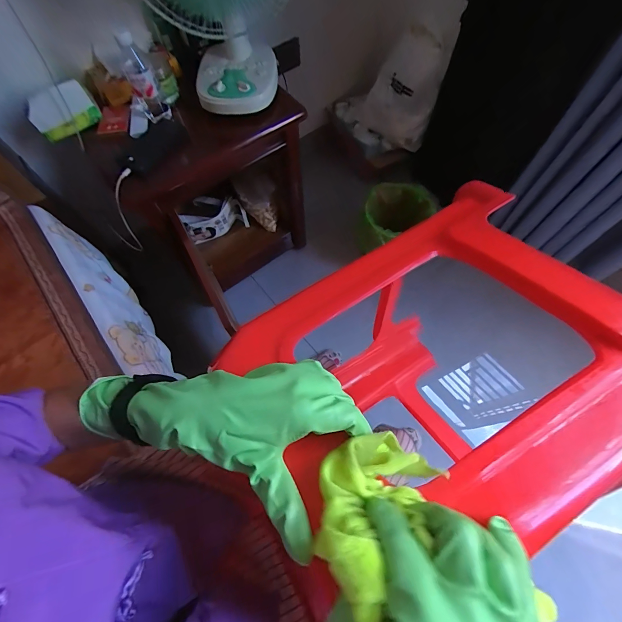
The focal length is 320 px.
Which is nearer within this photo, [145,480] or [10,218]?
[145,480]

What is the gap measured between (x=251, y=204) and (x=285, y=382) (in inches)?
38.82

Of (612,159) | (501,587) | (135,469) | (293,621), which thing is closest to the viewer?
(501,587)

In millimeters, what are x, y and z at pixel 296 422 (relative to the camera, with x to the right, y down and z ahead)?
(-10, 76, 219)

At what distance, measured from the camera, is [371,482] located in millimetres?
221

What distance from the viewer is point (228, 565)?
1.245 feet

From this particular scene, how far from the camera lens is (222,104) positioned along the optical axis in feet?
2.429

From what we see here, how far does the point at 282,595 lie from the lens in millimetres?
378

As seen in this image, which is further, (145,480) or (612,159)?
(612,159)

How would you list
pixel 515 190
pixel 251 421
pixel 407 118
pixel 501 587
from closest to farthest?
1. pixel 501 587
2. pixel 251 421
3. pixel 515 190
4. pixel 407 118

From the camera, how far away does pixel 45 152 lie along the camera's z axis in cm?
80.5

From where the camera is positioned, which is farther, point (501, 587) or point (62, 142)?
point (62, 142)

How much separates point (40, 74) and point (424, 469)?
0.998 metres

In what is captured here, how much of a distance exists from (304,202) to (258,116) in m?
0.338

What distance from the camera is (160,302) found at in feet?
3.925

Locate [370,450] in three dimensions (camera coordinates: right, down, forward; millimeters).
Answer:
(42, 99, 229)

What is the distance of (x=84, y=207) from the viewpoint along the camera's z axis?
88.8 cm

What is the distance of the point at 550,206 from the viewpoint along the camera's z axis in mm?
990

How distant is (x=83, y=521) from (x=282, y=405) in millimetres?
165

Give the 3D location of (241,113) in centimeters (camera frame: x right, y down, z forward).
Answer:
(-16.3, -46.2, 75.7)

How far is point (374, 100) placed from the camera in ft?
4.121

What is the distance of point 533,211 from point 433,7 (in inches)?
31.94

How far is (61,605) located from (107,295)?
623mm
